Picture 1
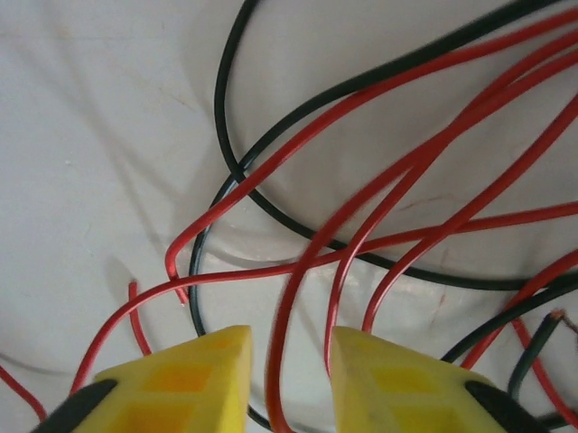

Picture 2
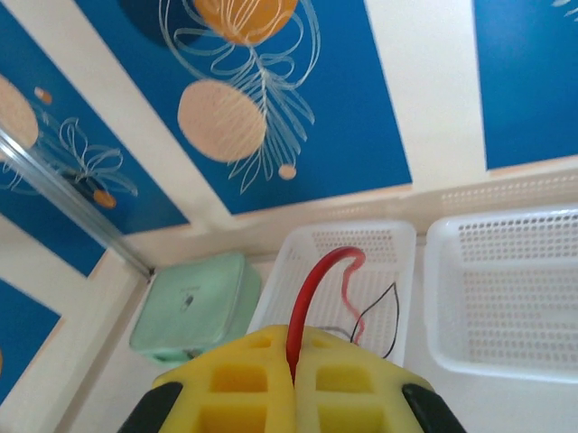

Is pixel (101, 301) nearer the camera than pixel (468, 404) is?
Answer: No.
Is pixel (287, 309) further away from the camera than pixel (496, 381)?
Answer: Yes.
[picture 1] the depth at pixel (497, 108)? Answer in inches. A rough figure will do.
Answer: 4
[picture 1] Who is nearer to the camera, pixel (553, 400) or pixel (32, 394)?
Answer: pixel (553, 400)
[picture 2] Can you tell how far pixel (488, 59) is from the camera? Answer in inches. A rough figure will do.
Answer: 19
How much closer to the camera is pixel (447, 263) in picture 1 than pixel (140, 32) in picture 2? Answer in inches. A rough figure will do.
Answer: 18
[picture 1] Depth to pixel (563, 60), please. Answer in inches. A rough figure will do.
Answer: 3
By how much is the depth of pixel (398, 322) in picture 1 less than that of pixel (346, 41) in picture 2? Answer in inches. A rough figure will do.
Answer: 15
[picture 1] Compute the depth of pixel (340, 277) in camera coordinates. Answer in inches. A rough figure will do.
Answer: 5
